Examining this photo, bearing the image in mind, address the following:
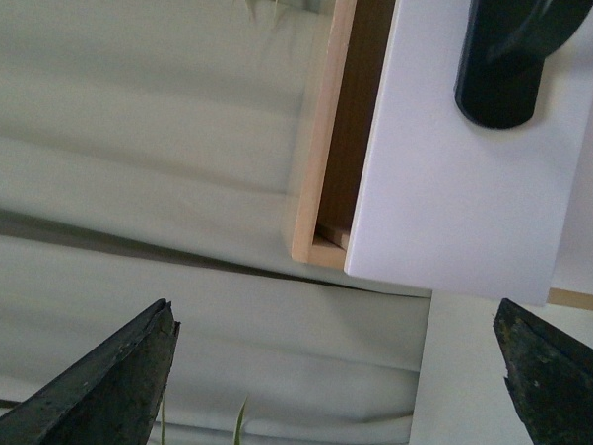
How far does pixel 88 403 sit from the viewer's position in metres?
0.064

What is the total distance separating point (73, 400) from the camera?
6.4 centimetres

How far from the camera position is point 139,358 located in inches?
3.10

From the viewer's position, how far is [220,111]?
1.605 feet

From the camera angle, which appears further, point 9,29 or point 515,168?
point 9,29

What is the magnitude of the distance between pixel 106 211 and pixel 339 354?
0.323m

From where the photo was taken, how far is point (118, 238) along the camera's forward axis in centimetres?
46.2

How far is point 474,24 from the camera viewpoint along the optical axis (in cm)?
13.7

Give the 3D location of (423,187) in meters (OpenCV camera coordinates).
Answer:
(0.045, -0.012, 0.141)

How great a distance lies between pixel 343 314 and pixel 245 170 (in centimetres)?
21.3

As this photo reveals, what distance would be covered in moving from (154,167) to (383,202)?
1.299ft

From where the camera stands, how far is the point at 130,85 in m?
0.483

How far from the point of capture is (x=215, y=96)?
487mm

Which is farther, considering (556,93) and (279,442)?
(279,442)

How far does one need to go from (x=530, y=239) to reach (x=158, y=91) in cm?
45.8

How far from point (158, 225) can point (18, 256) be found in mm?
149

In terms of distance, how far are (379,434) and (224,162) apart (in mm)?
390

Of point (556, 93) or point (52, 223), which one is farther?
point (52, 223)

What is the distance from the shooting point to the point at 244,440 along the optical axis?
1.470 ft

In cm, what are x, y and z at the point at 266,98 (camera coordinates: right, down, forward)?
(-3.7, -15.1, 48.6)

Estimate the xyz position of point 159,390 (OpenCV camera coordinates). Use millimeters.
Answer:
(-32, 39, 89)
